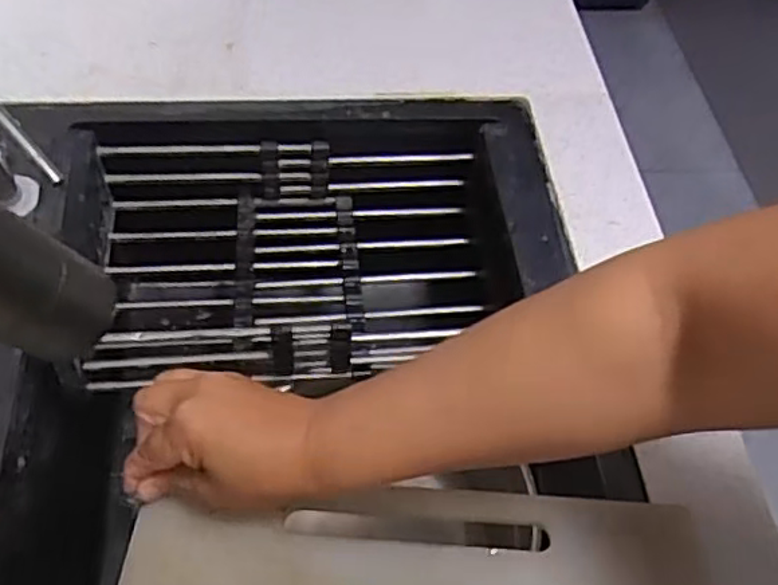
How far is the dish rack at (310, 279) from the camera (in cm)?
63.6
